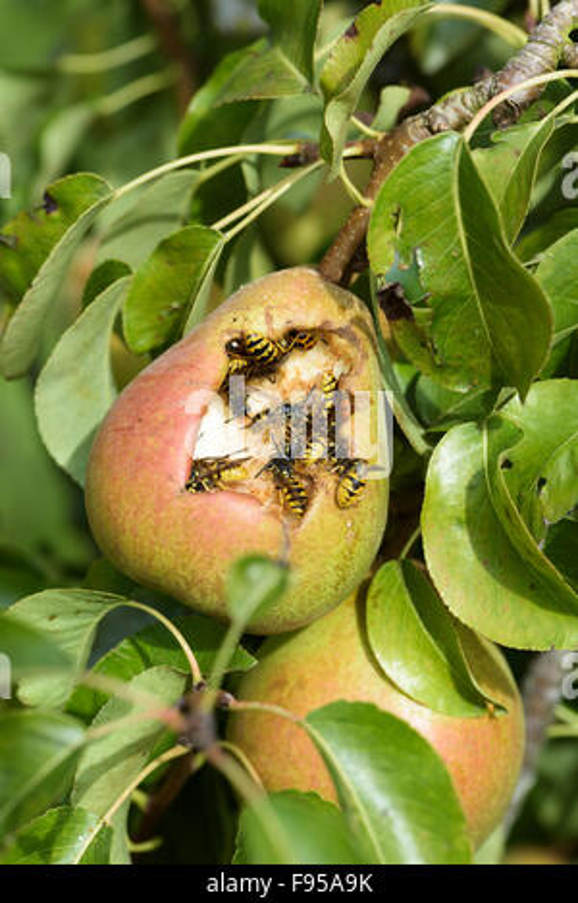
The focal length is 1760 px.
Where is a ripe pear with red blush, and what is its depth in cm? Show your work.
Pixel: (257, 499)
Opposite edges: (187, 603), (311, 272)
Size in the image = sqrt((311 - 187)^2 + (603 - 272)^2) = 353 px
Actual size: about 8.4 cm
Depth = focal length * actual size / size in the image = 1760 * 8.4 / 353 = 41.9 cm
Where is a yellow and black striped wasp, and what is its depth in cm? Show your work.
Pixel: (214, 474)
Opposite edges: (185, 484), (245, 466)
Size in the image = sqrt((245 - 185)^2 + (484 - 466)^2) = 63 px
Actual size: about 1.5 cm
Depth = focal length * actual size / size in the image = 1760 * 1.5 / 63 = 41.9 cm
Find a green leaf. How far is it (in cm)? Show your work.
Pixel: (461, 268)
Opposite edges: (409, 153), (523, 395)
Size in the image = sqrt((523 - 409)^2 + (395 - 153)^2) = 268 px
Actual size: about 6.3 cm
Depth = focal length * actual size / size in the image = 1760 * 6.3 / 268 = 41.4 cm
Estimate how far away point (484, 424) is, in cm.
43.0
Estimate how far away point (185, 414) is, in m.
0.42
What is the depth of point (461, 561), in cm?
42.0
